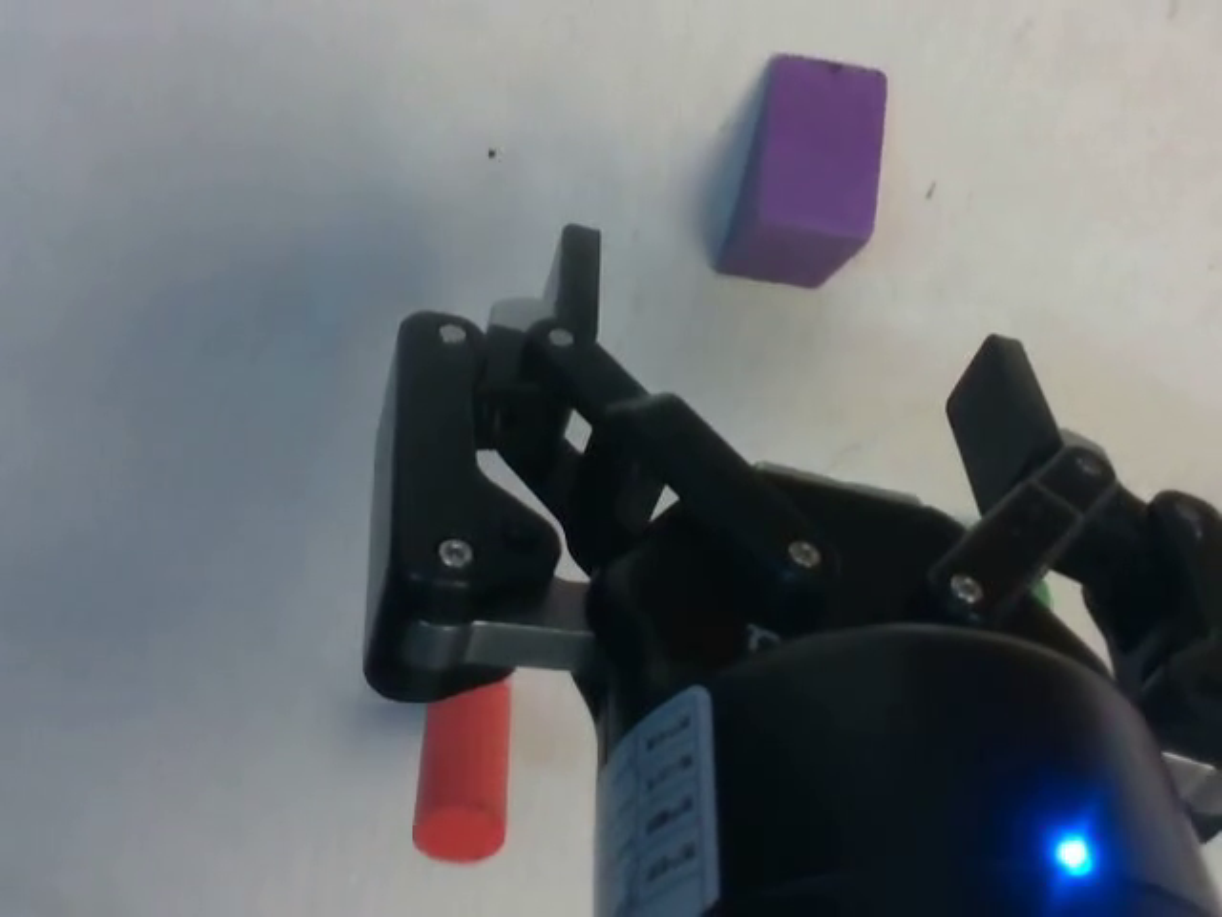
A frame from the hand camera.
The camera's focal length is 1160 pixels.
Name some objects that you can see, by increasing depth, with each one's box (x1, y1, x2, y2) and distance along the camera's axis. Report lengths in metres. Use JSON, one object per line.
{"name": "purple block", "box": [718, 55, 888, 287], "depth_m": 0.276}
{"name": "red cylinder", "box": [412, 678, 512, 864], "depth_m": 0.363}

